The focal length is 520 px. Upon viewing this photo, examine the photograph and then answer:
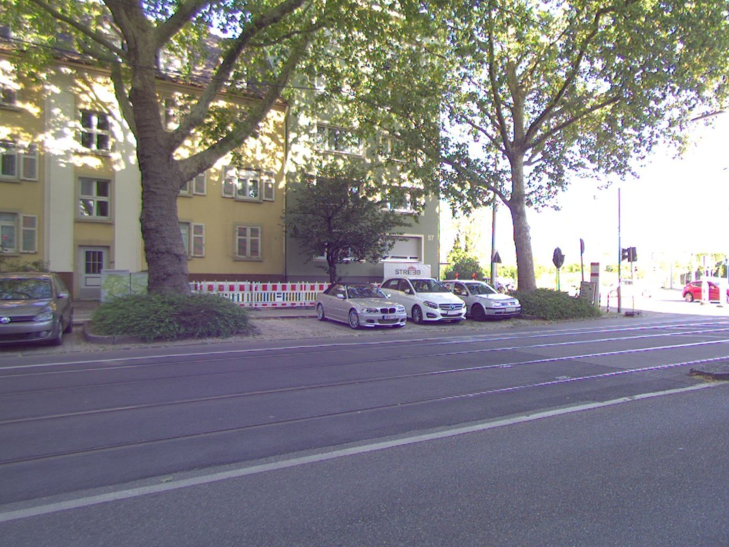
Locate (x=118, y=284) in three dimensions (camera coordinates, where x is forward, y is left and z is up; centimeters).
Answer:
(1655, 737, -33)

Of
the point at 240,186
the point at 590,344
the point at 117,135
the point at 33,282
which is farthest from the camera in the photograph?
the point at 240,186

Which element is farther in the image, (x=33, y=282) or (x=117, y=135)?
(x=117, y=135)

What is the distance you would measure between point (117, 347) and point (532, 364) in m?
8.32

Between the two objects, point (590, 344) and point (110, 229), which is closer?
point (590, 344)

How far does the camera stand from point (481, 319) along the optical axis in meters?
18.1

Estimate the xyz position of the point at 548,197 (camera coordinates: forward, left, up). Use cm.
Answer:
(2520, -916, 362)

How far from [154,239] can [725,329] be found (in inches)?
613

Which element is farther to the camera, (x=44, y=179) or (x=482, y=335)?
(x=44, y=179)

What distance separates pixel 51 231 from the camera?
23743mm

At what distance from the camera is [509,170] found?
22591 millimetres

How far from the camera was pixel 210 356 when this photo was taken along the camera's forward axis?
9.23 metres

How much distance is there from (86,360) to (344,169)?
65.6ft

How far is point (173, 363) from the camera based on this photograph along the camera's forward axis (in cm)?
852

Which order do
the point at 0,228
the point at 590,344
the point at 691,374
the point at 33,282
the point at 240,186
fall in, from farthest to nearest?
the point at 240,186 > the point at 0,228 > the point at 33,282 > the point at 590,344 > the point at 691,374

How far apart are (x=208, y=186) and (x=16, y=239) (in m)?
8.09

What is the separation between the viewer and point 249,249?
27796 millimetres

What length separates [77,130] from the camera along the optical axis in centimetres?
2435

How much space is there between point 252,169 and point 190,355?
65.7ft

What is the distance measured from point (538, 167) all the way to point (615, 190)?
4.18 metres

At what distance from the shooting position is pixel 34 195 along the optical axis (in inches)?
929

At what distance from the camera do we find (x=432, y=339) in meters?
11.4

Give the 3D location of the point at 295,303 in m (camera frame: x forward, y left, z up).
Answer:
(22.34, 2.86, -1.21)
